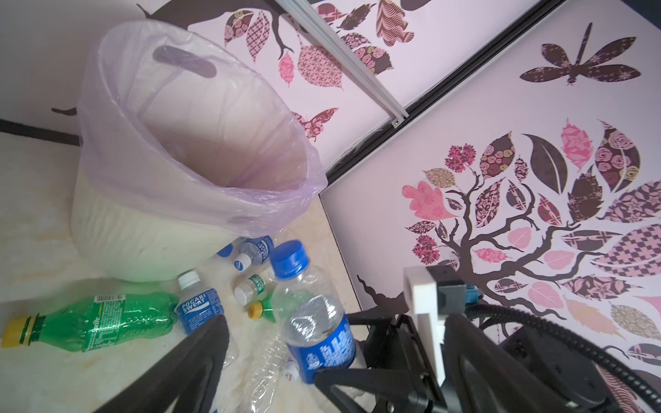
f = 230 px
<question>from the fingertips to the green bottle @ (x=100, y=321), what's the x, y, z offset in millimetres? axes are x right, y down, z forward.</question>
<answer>(-295, 97, 197)</answer>
